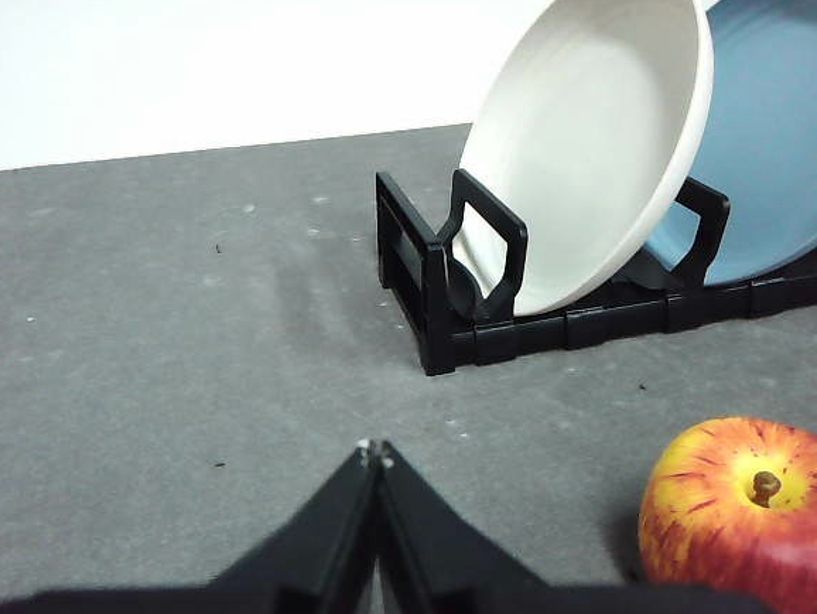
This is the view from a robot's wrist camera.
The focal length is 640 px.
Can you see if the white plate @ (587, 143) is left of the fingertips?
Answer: nope
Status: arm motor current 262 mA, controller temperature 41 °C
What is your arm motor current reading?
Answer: 262 mA
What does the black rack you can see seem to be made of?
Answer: Probably plastic
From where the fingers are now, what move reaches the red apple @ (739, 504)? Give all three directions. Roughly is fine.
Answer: right: 11 cm, then down: 4 cm, then forward: 5 cm
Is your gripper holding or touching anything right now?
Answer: No, my gripper doesn't appear to be holding or touching anything.
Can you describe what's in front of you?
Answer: I see a grey, slightly speckled surface with a white background behind it. A black rack towards the right holds a white dish and a blue one, and a red and yellow apple sits in the lower right corner. The dark fingers of my gripper are at the bottom of the view.
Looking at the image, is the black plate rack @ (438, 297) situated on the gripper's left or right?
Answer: right
